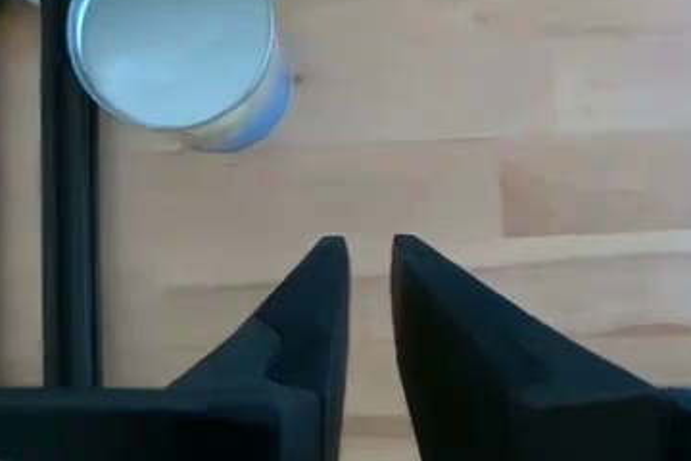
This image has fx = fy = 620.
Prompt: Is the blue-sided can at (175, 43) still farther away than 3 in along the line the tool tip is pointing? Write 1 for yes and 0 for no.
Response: 1

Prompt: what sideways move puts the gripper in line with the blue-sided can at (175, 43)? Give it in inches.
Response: left: 2.1 in

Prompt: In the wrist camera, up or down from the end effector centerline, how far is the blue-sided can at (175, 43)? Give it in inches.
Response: up: 0.8 in

